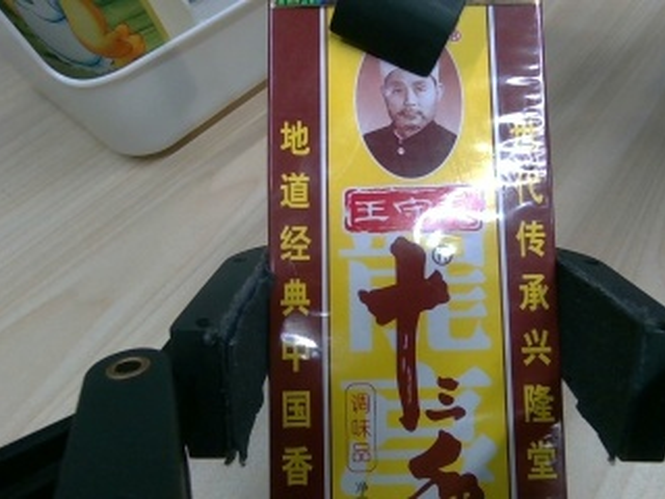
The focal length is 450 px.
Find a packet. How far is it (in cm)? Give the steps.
Location: (416, 396)
Edge pixels: (271, 252), (554, 250)
Size in pixels = sqrt((554 - 271)^2 + (252 - 250)^2) = 283 px
True size: about 5.2 cm
Distance = focal length * true size / size in pixels = 450 * 5.2 / 283 = 8.3 cm
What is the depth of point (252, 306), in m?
0.072
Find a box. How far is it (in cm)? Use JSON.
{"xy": [142, 104], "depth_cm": 19.4}
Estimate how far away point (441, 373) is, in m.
0.078
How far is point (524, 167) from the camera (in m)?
0.085
